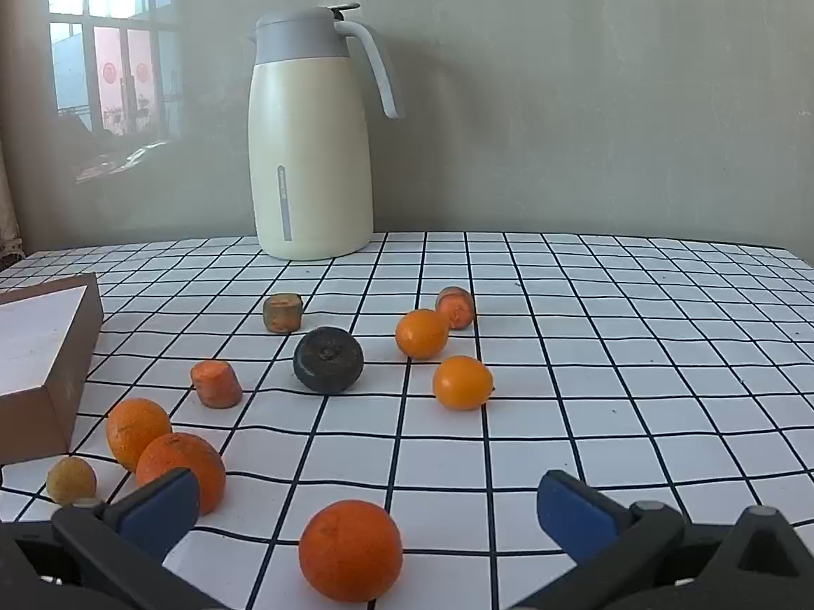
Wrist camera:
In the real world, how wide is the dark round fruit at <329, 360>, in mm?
43 millimetres

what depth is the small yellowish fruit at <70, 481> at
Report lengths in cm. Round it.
22 centimetres

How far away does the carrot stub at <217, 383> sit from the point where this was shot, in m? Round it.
0.30 metres

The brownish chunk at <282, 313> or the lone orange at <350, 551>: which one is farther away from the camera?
the brownish chunk

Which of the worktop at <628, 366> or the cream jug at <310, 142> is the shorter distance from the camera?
the worktop

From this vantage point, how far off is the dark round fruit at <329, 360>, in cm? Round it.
31 centimetres

